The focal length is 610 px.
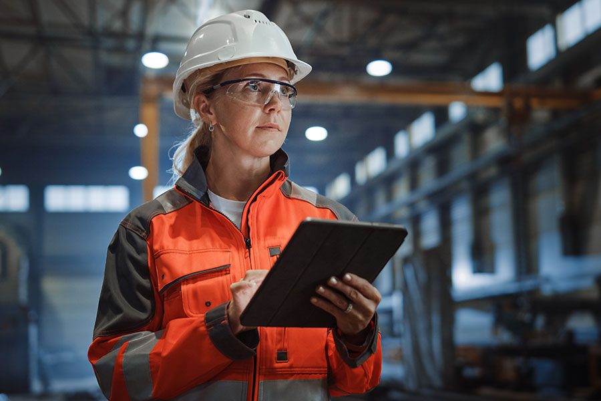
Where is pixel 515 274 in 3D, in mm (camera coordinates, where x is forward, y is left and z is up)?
(12852, -4518, -1553)

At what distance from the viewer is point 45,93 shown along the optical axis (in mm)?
15734

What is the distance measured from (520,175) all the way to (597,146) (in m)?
2.20

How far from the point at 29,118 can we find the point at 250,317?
18275 mm

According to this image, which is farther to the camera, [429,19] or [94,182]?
[94,182]

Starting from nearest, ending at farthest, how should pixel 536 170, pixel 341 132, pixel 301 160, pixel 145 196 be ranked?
1. pixel 145 196
2. pixel 301 160
3. pixel 536 170
4. pixel 341 132

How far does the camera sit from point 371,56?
1477 cm

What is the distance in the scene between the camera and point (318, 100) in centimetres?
881

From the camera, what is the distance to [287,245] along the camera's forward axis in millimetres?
1258

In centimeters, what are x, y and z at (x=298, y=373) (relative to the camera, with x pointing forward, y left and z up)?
(154, 0, -43)

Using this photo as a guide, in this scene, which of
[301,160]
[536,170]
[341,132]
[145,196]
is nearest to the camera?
[145,196]

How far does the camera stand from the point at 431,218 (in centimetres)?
1698

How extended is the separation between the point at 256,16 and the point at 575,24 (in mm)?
11523

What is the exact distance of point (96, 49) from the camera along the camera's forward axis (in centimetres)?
1419

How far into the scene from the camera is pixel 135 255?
1574 mm

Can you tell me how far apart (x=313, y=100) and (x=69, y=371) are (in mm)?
13514

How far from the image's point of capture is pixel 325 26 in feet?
46.9

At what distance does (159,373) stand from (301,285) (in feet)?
1.36

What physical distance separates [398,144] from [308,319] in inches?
666

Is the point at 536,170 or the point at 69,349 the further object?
the point at 69,349

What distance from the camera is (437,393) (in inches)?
287

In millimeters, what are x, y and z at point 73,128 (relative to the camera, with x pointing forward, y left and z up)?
(18609, 6928, 2187)

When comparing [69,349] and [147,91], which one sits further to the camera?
[69,349]
